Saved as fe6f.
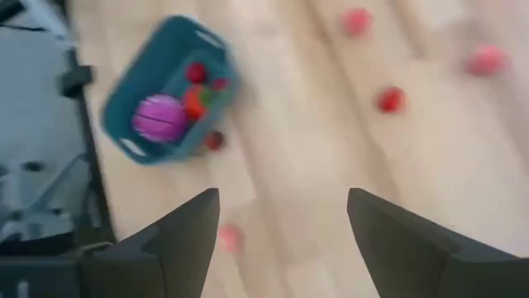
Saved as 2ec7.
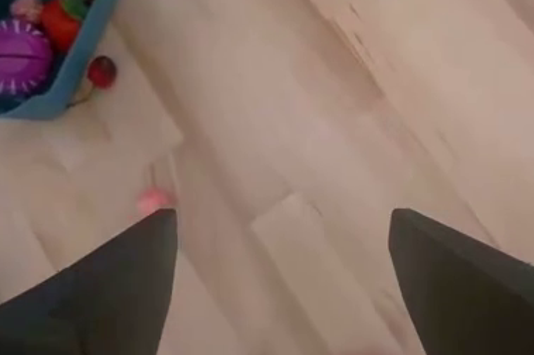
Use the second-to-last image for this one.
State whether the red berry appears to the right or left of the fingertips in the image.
right

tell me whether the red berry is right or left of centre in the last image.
left

